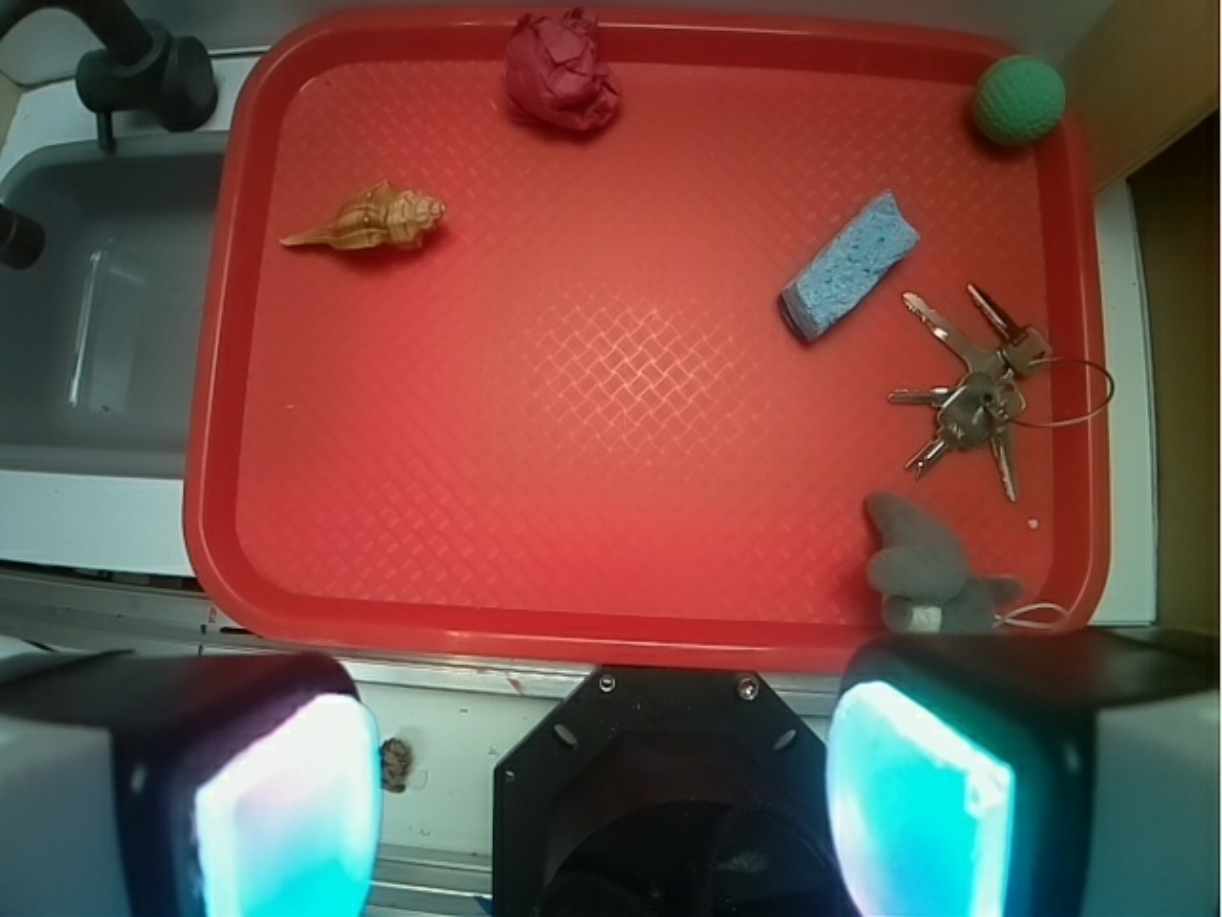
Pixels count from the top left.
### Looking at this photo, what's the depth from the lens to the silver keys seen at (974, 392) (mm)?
Close to 292 mm.

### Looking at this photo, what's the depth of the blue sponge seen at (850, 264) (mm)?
Close to 284 mm.

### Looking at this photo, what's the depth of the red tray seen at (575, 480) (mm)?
Close to 299 mm.

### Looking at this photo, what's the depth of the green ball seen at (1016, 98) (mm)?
Close to 283 mm.

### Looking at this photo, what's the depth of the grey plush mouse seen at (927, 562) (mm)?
Close to 251 mm.

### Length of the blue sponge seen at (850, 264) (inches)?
Probably 3.0 in.

